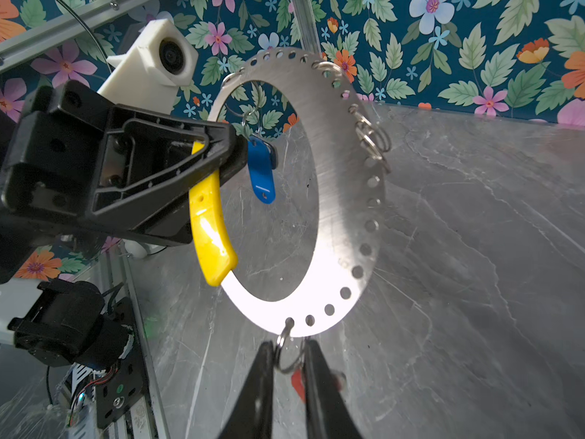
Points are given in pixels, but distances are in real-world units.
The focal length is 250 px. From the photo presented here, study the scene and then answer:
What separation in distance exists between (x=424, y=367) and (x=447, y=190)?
256mm

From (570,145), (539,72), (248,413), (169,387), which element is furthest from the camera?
(539,72)

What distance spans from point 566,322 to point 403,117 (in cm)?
44.8

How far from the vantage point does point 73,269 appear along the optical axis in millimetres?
604

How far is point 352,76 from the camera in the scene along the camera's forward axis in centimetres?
70.3

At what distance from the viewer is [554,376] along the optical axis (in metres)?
0.232

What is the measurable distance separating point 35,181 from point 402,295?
35.1cm

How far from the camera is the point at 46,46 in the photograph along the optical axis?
0.415 meters

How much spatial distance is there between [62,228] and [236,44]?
2.182ft

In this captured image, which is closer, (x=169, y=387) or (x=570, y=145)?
(x=169, y=387)

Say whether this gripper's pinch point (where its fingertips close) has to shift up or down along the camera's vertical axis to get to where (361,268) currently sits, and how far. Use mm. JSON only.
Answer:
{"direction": "up", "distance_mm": 32}

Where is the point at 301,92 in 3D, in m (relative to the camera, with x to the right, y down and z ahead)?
(0.005, -0.057, 0.116)

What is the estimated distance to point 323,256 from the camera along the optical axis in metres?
0.095

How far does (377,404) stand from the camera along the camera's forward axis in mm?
261

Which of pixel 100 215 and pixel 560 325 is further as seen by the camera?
pixel 560 325

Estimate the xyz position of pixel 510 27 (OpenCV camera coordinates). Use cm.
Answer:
(36.2, -30.0, 40.6)

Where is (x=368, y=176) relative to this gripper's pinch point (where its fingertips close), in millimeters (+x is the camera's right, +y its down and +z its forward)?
(32, -63, -1)

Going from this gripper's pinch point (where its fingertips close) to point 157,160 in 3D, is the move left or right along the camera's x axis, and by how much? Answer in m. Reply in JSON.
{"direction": "left", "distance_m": 0.079}

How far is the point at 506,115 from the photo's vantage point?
482 mm

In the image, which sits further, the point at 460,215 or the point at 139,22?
the point at 139,22

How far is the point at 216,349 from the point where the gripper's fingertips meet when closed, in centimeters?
31.0

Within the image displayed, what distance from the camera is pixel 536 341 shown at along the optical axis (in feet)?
0.825

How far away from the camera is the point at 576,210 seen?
1.037 ft

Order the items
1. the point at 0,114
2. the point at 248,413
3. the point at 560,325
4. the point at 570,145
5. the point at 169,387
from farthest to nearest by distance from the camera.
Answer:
the point at 570,145, the point at 169,387, the point at 560,325, the point at 0,114, the point at 248,413

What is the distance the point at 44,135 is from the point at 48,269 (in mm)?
668

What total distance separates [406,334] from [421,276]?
0.249 ft

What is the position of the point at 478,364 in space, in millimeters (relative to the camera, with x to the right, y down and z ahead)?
(186, 136, 254)
